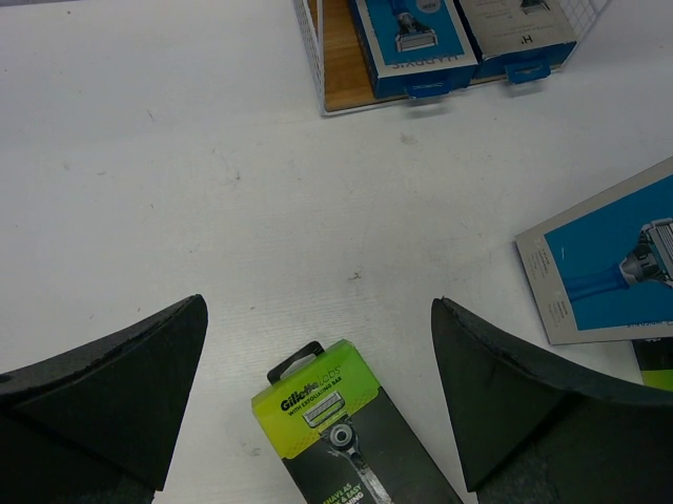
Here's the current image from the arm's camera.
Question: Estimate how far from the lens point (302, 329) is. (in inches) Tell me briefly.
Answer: Approximately 15.8 inches.

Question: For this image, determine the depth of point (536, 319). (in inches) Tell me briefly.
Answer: About 16.0 inches from the camera.

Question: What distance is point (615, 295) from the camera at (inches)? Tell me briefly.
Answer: Looks like 12.1 inches.

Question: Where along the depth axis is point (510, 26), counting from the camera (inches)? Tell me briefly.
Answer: About 18.1 inches.

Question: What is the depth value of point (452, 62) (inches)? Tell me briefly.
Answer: Depth: 17.5 inches.

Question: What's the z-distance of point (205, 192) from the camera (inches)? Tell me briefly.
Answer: Somewhere near 17.6 inches.

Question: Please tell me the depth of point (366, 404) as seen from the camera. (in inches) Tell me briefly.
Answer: Somewhere near 13.0 inches.

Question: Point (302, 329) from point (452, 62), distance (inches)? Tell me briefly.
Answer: Just about 12.8 inches.

